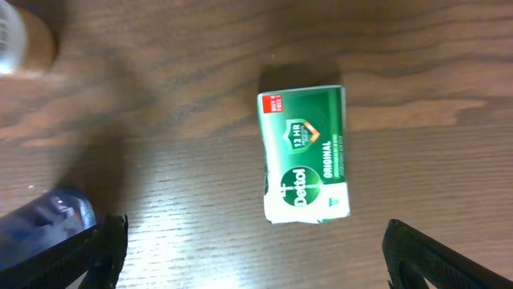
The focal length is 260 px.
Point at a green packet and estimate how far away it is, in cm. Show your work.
Position in the image: (301, 112)
Edge pixels: (300, 89), (307, 222)
Span in pixels = √((307 − 300)² + (222 − 89)²) = 133 px
Actual span ≈ 8.8 cm
Depth = focal length × actual span ÷ span in pixels = 260 × 8.8 ÷ 133 = 17.2 cm
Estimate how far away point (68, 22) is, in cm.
18.2
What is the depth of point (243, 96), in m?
0.189
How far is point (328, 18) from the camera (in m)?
0.183
